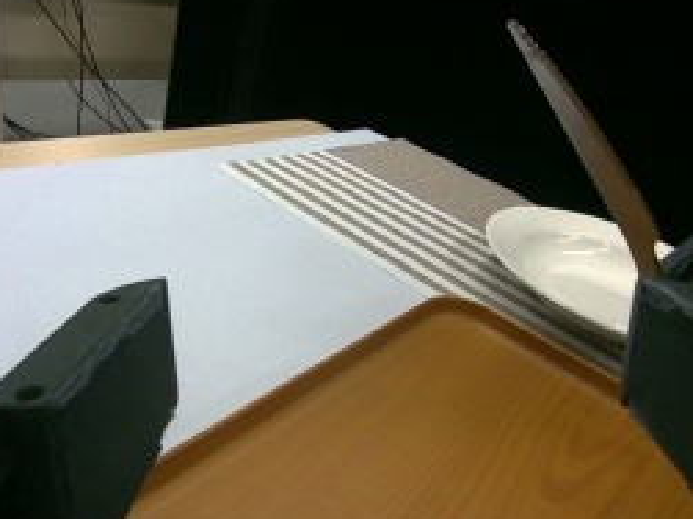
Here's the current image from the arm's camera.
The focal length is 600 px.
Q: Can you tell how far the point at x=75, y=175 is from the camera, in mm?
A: The camera is 460 millimetres from the point at x=75, y=175.
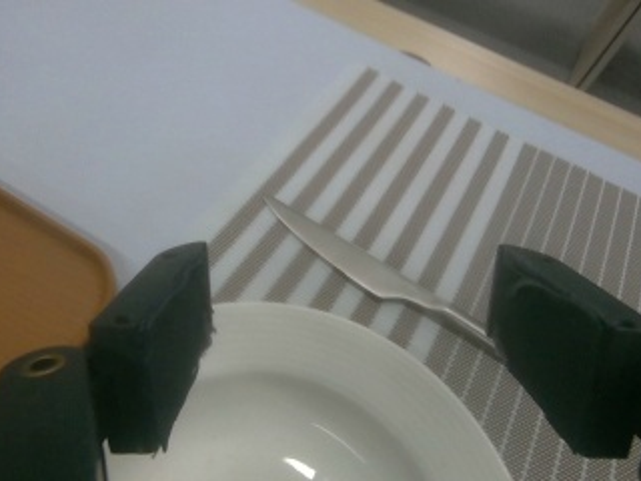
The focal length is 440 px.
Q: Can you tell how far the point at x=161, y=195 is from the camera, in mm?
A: The camera is 267 millimetres from the point at x=161, y=195.
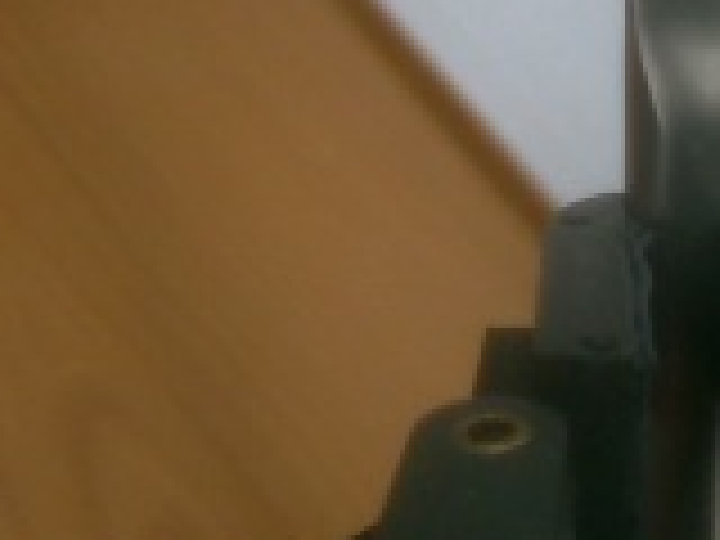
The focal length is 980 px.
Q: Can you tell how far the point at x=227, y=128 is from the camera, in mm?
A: The camera is 291 millimetres from the point at x=227, y=128.
